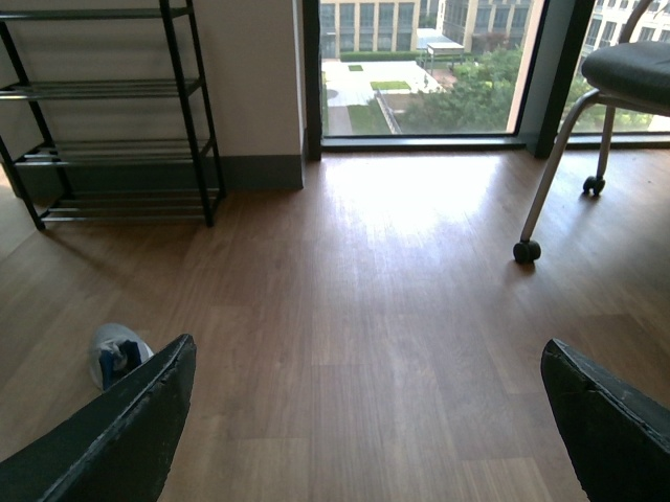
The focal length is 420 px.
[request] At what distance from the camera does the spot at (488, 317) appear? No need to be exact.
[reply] 853 millimetres.
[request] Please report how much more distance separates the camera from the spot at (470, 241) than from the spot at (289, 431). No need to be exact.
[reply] 462 millimetres.
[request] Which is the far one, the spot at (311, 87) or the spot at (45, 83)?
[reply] The spot at (311, 87).
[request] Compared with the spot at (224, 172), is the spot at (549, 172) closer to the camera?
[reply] Yep.
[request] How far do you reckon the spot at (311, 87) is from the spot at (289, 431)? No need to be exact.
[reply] 1184 millimetres.
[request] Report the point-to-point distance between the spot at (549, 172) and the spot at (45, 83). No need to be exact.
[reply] 1345 millimetres.
